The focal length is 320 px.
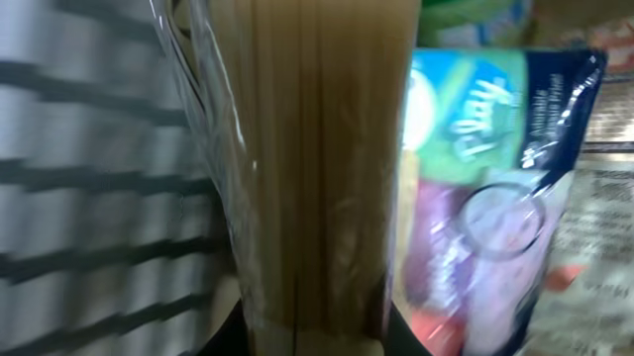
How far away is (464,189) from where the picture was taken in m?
0.12

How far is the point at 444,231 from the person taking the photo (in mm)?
125

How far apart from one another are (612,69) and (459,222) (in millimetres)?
99

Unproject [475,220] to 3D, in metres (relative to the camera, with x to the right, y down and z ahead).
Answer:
(0.058, 0.015, 0.119)

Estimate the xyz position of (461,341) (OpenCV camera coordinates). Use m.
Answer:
(0.058, 0.066, 0.129)

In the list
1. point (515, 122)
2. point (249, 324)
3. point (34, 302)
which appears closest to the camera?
point (249, 324)

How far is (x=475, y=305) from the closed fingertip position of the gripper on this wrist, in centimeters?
7.0

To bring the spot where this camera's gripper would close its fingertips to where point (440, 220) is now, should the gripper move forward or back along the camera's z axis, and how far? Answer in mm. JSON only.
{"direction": "forward", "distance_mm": 31}

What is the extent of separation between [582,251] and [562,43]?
0.10m

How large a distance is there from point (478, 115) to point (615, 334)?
12.6 centimetres

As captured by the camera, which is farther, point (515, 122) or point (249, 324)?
point (515, 122)

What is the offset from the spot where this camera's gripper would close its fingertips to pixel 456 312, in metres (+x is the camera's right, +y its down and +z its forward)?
(0.055, 0.020, 0.032)

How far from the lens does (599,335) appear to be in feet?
0.49

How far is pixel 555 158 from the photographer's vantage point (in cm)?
10.7

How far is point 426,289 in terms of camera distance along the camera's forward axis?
0.13 meters

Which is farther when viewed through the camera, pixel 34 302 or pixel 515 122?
pixel 34 302

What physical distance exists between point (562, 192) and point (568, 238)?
0.06 meters

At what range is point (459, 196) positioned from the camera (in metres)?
0.12

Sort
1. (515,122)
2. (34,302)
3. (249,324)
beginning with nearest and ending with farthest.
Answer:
(249,324) < (515,122) < (34,302)

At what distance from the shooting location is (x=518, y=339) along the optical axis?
13.7 centimetres

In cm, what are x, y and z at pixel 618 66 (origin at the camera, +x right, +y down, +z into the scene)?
(12.9, -4.8, 13.7)

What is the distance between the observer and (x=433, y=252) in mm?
128

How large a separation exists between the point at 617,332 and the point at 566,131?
10.9cm

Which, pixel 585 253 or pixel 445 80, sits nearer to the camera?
pixel 445 80

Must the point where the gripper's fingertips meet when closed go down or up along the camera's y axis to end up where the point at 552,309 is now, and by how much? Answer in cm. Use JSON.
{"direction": "down", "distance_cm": 3.0}

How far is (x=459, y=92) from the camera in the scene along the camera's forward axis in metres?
0.12
